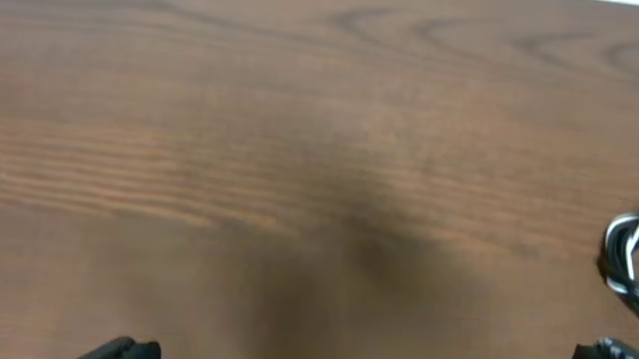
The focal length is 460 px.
**Give the 3D distance separating the surface at (14, 331) and the surface at (493, 257). Report lengths in cm. Reply in plain English.**
I'd say 33 centimeters.

**Between the surface at (14, 331) and the surface at (62, 27), which is at greater depth? Reply in plain English.**
The surface at (62, 27).

**the surface at (94, 300) or the surface at (528, 42) nearer to camera
Reply in plain English.**
Pretty sure it's the surface at (94, 300).

**Please tell me the depth of the surface at (40, 213) as seen from the camera. Report lengths in cm. Reply in plain English.**
Approximately 35 centimeters.

**Report the depth value at the surface at (0, 105). Report lengths in cm. Reply in plain English.**
The depth is 41 centimeters.

**how far away is the surface at (493, 257) from the camera in this shot
Report lengths in cm. Reply in plain English.**
I'd say 33 centimeters.

**If you stretched a string from the surface at (62, 27) straight to the surface at (0, 105), how long would it be in cm? Reply in plain English.**
Best guess: 10 centimeters.

**Straight-line distance, the surface at (94, 300) to the surface at (528, 42) in cm? Reply in plain English.**
I'd say 46 centimeters.

